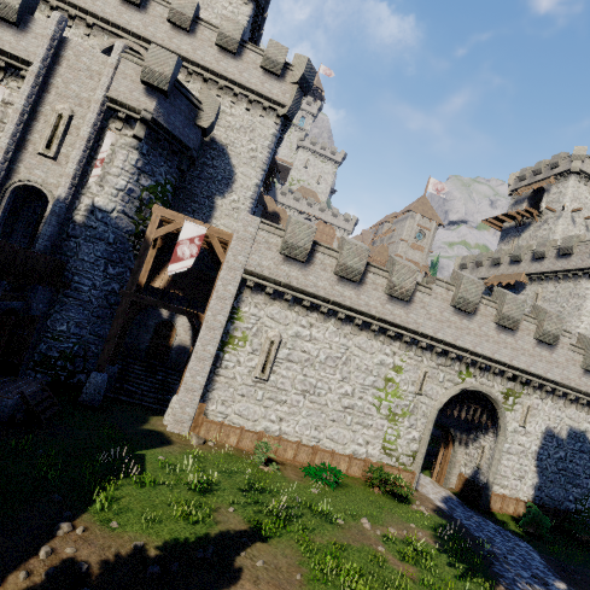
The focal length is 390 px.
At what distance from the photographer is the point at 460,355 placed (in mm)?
21617

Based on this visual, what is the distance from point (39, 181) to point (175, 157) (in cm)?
686

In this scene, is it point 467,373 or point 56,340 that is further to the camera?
point 467,373

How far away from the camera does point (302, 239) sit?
18.8 meters

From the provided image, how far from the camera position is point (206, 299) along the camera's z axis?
23.5 meters

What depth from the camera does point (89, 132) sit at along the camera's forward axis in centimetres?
1898

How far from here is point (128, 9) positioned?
23600 millimetres

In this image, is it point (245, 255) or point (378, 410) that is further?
point (378, 410)

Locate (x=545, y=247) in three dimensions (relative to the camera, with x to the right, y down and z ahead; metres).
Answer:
(25.80, -4.78, 39.59)

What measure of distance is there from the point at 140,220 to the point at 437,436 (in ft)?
91.2

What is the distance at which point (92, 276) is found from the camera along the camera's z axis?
1951 centimetres

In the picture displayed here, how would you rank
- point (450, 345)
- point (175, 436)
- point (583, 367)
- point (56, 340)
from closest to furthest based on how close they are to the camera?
point (175, 436) → point (56, 340) → point (450, 345) → point (583, 367)

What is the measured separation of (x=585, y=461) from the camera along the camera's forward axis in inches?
947

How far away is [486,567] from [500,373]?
36.6ft

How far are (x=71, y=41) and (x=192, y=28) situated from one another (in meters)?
7.98

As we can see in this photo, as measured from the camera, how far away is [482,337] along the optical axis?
21.8 metres

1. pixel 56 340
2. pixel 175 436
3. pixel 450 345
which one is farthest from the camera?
pixel 450 345

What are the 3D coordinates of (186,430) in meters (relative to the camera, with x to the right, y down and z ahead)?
(-5.02, 6.28, 17.75)

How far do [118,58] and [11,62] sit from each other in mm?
4707

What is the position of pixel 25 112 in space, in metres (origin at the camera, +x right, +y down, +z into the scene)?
(-12.61, -8.51, 18.46)

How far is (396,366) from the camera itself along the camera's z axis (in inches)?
827

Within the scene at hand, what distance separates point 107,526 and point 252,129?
2322 centimetres

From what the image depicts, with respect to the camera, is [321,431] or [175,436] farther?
[321,431]
